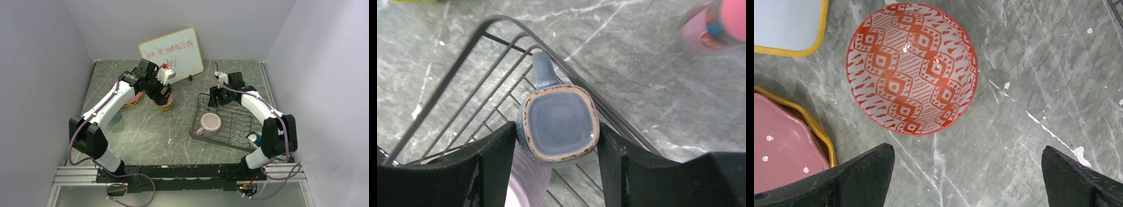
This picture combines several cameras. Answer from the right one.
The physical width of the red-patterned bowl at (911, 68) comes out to 118 millimeters.
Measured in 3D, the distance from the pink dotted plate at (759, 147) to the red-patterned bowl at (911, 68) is 192 millimeters.
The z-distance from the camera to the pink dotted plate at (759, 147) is 292 millimeters.
